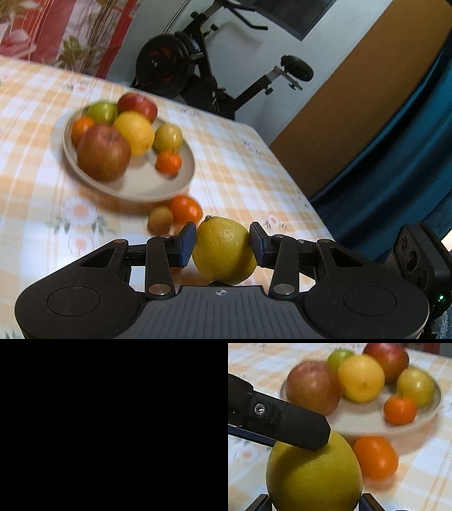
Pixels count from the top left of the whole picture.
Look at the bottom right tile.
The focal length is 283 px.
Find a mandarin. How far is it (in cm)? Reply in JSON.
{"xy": [375, 458], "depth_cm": 22.9}
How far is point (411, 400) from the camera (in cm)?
28.8
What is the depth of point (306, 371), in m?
0.300
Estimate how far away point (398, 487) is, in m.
0.233
